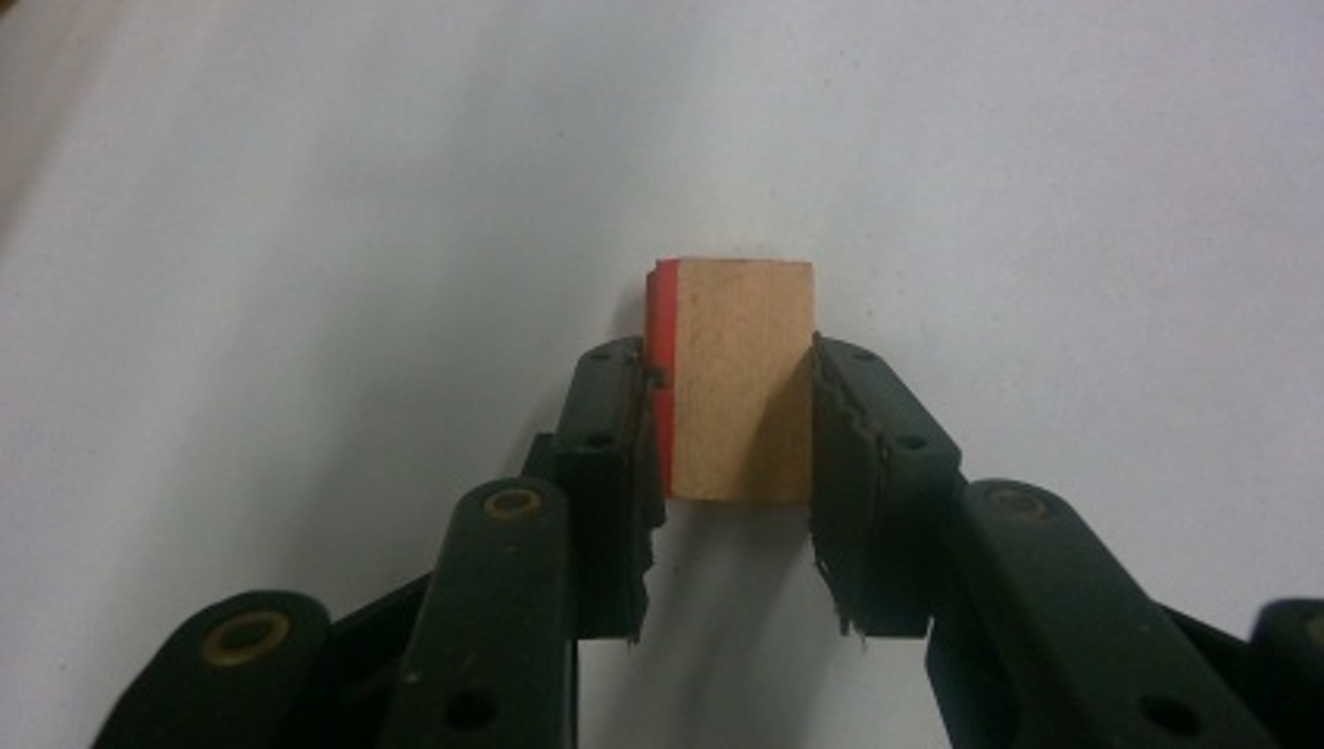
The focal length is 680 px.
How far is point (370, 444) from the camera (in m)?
0.114
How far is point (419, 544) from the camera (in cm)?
11.1
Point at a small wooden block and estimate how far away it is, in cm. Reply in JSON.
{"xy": [729, 304], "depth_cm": 8.7}
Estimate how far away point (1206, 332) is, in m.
0.111
